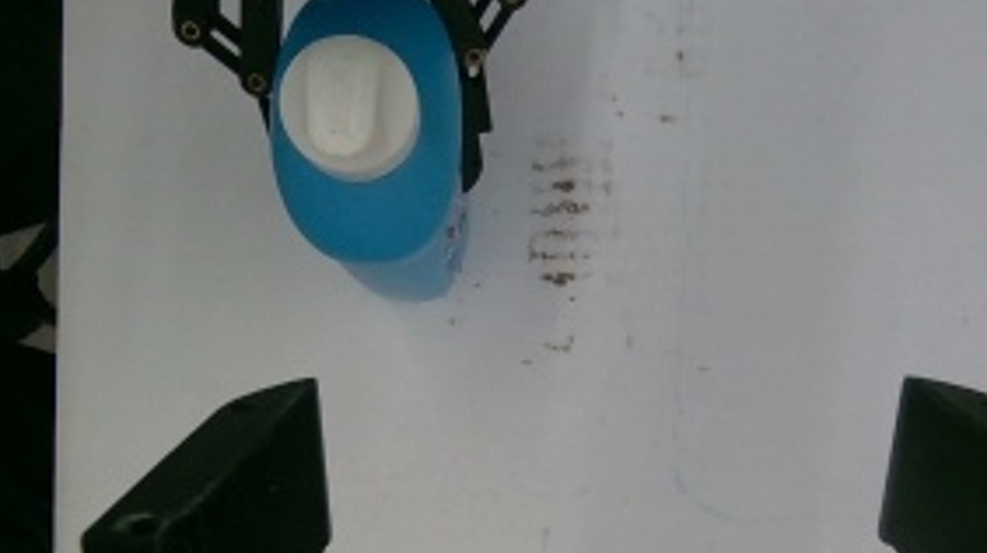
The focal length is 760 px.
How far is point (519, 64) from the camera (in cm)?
37.0
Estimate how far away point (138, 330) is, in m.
0.363
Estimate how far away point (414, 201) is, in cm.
20.9
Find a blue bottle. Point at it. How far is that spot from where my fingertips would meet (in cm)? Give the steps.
Where the fingertips would meet: at (594, 425), depth: about 11.2 cm
Blue bottle: at (369, 110), depth: about 18.2 cm
Forward = object depth - fingertip depth = 18.2 - 11.2 = 7.0 cm
Right of the fingertips: about -4.8 cm
Down from the fingertips: about -7.1 cm
Distance = sqrt(forward^2 + right^2 + down^2) = sqrt(7.0^2 + (-4.8)^2 + (-7.1)^2) = 11.1 cm
